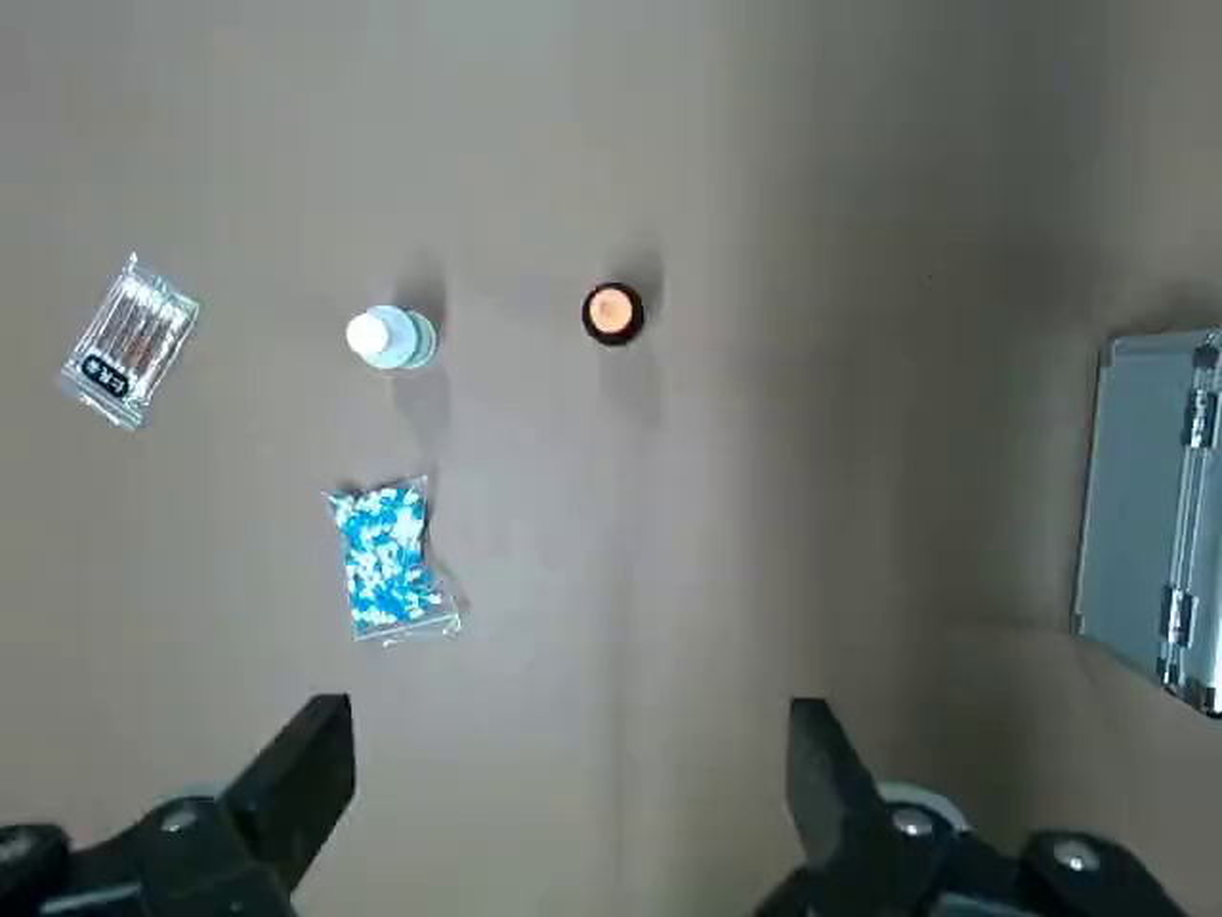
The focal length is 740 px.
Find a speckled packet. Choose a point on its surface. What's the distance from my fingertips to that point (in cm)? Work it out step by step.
Where the fingertips would meet: pixel (575, 709), depth ≈ 15.6 cm
Speckled packet: pixel (401, 600), depth ≈ 63.3 cm
Forward = object depth - fingertip depth = 63.3 - 15.6 = 47.7 cm
Right of the fingertips ≈ -17.3 cm
Down from the fingertips ≈ 6.2 cm
Distance = sqrt(forward^2 + right^2 + down^2) = sqrt(47.7^2 + (-17.3)^2 + 6.2^2) = 51.1 cm
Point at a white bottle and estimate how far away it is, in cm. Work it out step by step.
Position in the image: (388, 335)
Edge pixels: (391, 306), (391, 367)
Apparent size = 367 - 306 = 61 px
Physical size ≈ 4.4 cm
Distance = focal length * physical size / apparent size = 740 * 4.4 / 61 = 53.4 cm
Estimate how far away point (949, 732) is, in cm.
63.3
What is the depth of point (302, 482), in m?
0.631
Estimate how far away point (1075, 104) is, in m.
0.569
